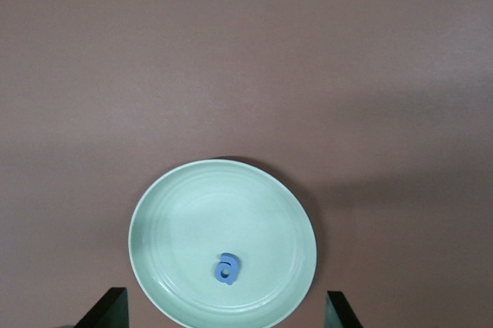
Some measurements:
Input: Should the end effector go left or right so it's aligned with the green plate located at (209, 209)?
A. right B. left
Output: B
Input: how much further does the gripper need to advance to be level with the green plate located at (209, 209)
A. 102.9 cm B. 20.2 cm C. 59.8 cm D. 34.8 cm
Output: B
